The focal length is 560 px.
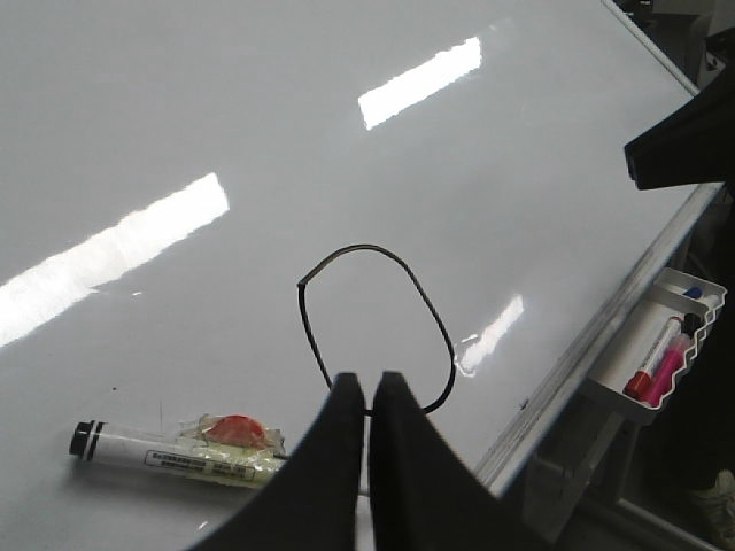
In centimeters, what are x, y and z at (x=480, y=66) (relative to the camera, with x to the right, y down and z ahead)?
(10.1, -16.7, 50.8)

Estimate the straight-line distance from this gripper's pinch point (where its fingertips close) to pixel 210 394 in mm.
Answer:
176

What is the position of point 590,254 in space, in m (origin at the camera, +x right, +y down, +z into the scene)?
(0.179, 0.001, 0.456)

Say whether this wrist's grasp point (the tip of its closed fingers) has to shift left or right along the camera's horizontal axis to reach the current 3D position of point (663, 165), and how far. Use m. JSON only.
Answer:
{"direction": "right", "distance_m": 0.154}

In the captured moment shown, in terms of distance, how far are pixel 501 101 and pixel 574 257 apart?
152 millimetres

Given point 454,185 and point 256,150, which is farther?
point 454,185

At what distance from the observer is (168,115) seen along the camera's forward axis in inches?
13.27

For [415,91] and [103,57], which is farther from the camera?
[415,91]

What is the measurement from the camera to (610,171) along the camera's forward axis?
20.68 inches

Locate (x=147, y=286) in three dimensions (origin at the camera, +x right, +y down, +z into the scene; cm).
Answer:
(-11.0, 1.7, 28.3)

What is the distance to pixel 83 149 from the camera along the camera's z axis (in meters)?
0.303

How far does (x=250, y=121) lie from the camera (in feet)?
1.191

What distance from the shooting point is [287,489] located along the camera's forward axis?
72 mm

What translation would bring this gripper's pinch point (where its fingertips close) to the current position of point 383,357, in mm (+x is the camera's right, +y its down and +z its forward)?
(9, 27, 206)

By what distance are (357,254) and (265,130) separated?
10.0 centimetres

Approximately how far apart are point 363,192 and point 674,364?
42.4cm

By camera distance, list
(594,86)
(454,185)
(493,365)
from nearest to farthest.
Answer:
(493,365) → (454,185) → (594,86)

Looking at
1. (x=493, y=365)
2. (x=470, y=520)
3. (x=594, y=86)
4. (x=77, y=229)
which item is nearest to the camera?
(x=470, y=520)

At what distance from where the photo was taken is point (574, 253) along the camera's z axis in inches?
17.63

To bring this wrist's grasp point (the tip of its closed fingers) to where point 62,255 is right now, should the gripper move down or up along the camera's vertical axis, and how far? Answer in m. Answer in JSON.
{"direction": "up", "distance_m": 0.032}

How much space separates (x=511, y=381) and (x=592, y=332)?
0.307 ft

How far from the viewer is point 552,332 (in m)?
0.395

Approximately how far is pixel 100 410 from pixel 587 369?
11.80 inches

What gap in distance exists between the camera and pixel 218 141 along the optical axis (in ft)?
1.130

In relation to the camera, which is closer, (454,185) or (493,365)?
(493,365)

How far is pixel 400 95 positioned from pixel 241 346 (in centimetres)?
24.4

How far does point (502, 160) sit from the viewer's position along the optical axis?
461 mm
